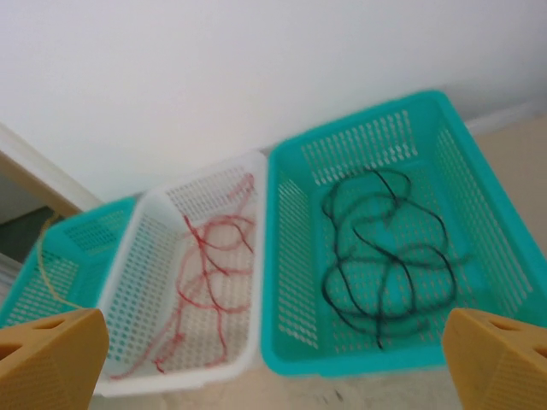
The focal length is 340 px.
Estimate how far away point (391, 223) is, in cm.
47.7
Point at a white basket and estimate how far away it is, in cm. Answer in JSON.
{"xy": [139, 298], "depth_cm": 53.5}
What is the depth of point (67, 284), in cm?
71.0
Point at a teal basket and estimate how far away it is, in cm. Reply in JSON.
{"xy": [414, 136], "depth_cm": 50.1}
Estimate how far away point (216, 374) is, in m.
0.342
